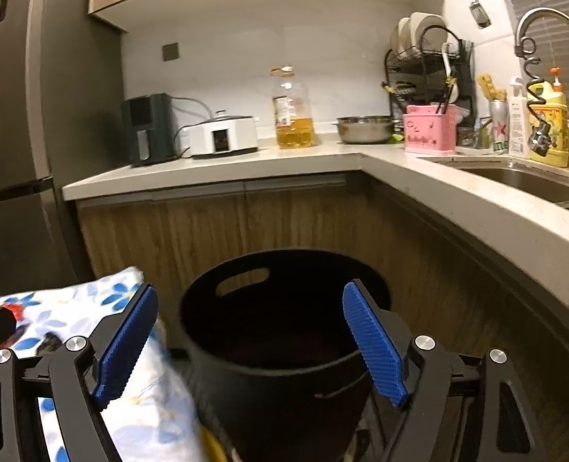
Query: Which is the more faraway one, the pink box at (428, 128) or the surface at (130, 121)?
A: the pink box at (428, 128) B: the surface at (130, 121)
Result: B
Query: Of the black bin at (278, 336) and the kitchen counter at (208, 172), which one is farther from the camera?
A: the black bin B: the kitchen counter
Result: B
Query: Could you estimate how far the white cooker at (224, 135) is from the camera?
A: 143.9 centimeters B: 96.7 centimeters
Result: B
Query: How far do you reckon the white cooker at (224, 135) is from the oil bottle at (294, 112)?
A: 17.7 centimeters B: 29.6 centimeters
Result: B
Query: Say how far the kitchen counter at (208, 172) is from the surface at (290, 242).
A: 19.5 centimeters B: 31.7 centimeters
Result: B
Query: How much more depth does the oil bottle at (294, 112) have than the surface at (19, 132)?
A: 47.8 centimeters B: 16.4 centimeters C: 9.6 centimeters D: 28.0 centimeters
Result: A
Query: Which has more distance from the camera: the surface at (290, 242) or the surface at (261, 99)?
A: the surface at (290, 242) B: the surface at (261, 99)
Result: B
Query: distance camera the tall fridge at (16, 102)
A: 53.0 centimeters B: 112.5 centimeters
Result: A
